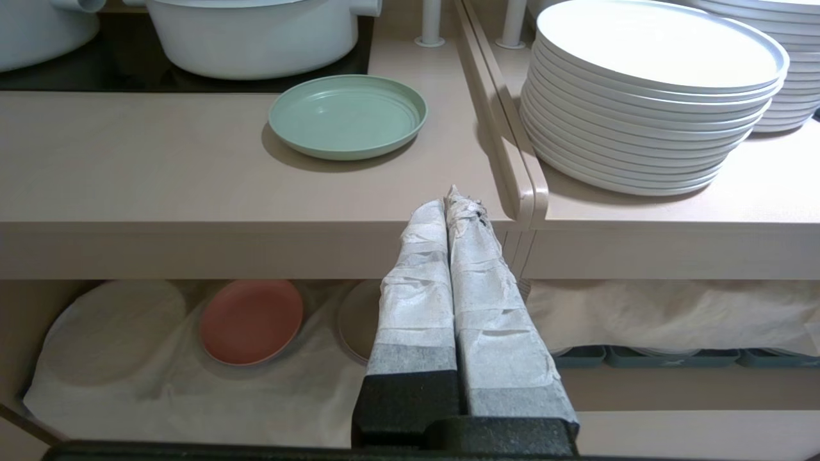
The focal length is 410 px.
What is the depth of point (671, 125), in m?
0.366
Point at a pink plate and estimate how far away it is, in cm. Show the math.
Position in the image: (252, 322)
Edges: (200, 322), (302, 322)
Size in the image = 302 − 200 = 102 px
Actual size ≈ 19.5 cm
Distance from the camera = focal length × actual size ÷ size in the image = 410 × 19.5 ÷ 102 = 78.4 cm
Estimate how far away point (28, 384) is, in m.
0.731
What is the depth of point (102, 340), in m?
0.762
